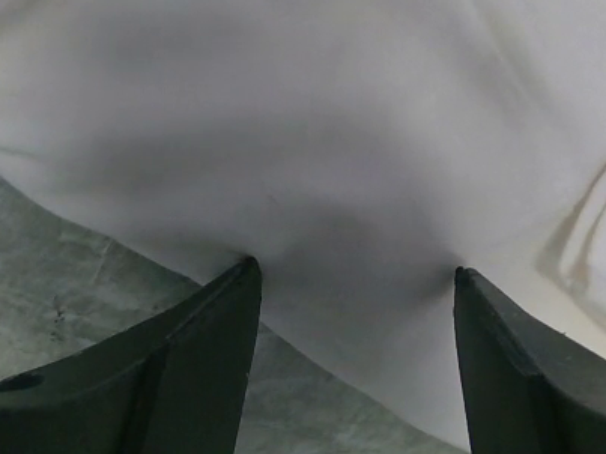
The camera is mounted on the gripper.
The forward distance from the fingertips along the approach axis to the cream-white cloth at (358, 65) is 0.030 meters.
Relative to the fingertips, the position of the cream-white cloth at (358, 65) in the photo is higher.
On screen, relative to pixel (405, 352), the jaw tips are higher.
